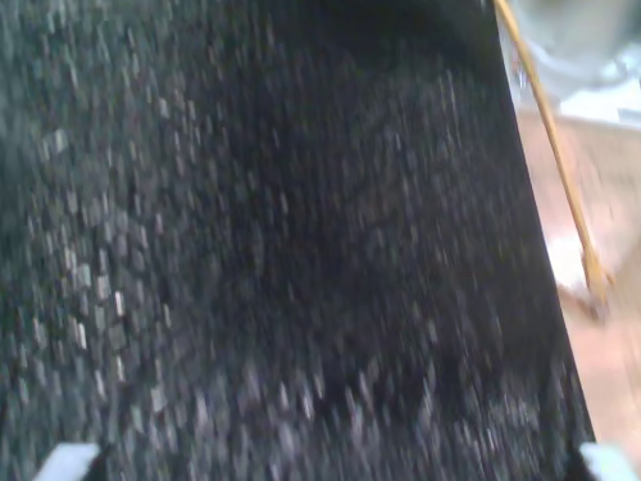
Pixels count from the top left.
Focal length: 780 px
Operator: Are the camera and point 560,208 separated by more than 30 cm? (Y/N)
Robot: Y
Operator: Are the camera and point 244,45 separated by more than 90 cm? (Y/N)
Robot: N
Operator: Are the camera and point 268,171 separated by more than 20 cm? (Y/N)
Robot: Y
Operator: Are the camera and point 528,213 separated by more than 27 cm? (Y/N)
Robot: Y
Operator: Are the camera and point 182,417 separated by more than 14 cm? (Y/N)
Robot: Y
